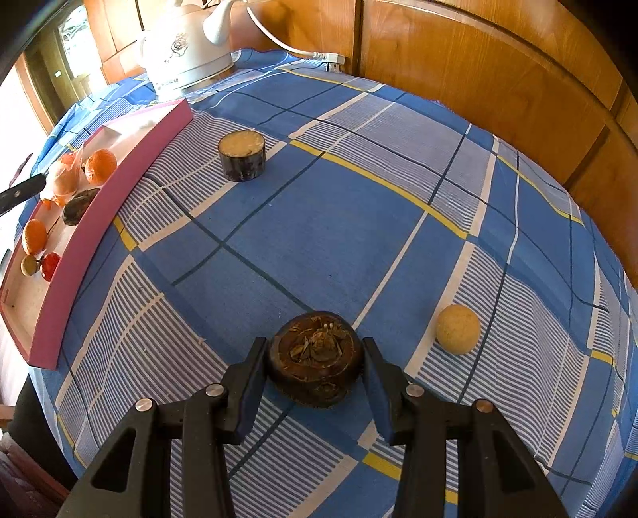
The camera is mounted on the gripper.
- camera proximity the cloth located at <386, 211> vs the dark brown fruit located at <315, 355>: dark brown fruit
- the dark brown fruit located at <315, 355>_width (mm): 40
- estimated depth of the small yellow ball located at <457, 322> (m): 0.110
